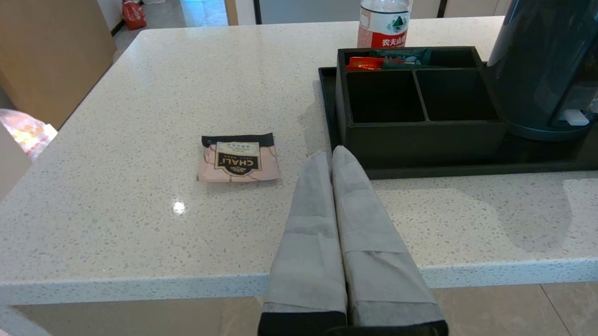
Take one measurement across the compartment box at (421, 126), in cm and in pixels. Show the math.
Actual span ≈ 11.3 cm
Edge pixels: (420, 66), (422, 165)
Apparent span = √((422 − 420)² + (165 − 66)²) = 99 px
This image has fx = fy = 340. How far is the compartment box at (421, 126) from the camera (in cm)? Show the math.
Depth = focal length × actual span ÷ apparent span = 340 × 11.3 ÷ 99 = 38.8 cm
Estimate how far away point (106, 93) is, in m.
0.533
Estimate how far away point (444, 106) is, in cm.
40.7
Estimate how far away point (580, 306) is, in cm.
113.1
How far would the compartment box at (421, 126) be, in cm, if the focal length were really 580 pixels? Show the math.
Depth = focal length × actual span ÷ apparent span = 580 × 11.3 ÷ 99 = 66.2 cm
